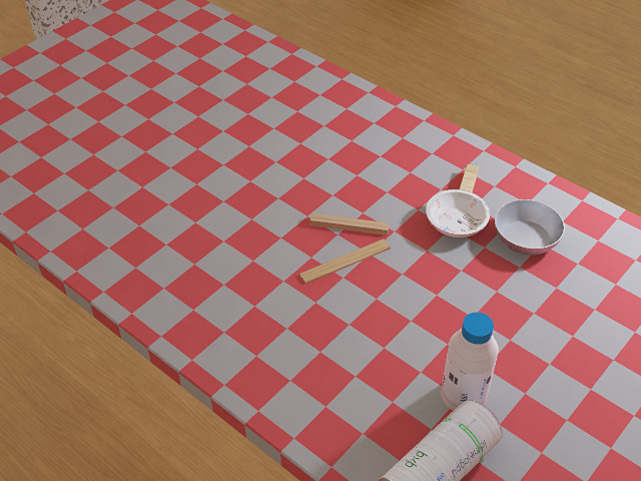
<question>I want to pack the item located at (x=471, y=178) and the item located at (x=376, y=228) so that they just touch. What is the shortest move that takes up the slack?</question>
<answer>4.3 inches</answer>
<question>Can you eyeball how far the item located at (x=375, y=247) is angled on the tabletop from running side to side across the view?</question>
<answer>29 degrees</answer>
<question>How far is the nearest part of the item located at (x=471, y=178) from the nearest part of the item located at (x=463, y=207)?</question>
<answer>0.4 inches</answer>
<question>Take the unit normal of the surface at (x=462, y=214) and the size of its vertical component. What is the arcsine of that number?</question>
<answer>89 degrees</answer>
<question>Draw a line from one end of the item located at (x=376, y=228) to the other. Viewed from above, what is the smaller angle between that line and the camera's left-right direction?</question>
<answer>10 degrees</answer>
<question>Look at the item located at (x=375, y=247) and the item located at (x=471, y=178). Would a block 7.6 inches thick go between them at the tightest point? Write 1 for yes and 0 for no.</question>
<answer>0</answer>
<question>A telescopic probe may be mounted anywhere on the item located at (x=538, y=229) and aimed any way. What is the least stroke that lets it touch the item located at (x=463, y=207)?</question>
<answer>0.3 inches</answer>
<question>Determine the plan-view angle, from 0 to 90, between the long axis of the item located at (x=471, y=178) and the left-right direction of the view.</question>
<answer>73 degrees</answer>
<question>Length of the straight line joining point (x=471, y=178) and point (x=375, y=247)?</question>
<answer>6.8 inches</answer>
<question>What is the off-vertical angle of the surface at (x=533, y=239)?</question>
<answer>90 degrees</answer>
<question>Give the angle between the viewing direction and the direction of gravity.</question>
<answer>43 degrees</answer>
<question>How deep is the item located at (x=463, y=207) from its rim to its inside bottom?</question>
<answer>0.7 inches</answer>
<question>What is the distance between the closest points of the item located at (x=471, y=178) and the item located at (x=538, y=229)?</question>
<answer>2.0 inches</answer>
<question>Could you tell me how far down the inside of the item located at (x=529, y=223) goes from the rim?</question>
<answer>1.0 inches</answer>
